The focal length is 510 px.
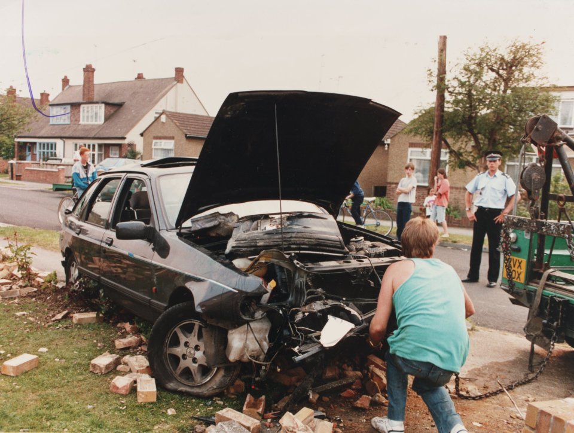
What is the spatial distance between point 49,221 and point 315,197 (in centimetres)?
1118

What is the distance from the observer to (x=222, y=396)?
3.94 meters

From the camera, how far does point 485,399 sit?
4.27 meters

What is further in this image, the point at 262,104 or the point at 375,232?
the point at 375,232

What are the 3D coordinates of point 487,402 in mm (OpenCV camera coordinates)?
(1670, 1546, 4227)

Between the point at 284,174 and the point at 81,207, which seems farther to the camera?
the point at 81,207

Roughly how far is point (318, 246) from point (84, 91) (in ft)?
152

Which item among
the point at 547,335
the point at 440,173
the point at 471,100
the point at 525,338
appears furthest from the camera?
the point at 471,100

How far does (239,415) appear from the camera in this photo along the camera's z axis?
3.37 metres

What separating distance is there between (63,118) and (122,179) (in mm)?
45996

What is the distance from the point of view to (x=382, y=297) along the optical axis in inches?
130

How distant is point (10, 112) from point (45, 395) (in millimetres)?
26642

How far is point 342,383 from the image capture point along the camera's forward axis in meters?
4.00

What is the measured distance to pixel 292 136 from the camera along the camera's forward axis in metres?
4.51

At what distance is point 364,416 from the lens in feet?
12.6

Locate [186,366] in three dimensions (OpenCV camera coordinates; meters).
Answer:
(-0.78, 1.16, 3.94)

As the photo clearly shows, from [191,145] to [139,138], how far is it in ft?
26.0

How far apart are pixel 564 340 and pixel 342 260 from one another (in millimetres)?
2256

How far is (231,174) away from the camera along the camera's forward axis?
4.51m

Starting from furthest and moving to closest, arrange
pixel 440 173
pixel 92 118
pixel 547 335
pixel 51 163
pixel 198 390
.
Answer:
pixel 92 118 → pixel 51 163 → pixel 440 173 → pixel 547 335 → pixel 198 390

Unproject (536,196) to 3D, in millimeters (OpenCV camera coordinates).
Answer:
(2444, -196, 4969)

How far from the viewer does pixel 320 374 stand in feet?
11.9

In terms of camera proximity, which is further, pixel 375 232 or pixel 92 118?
pixel 92 118
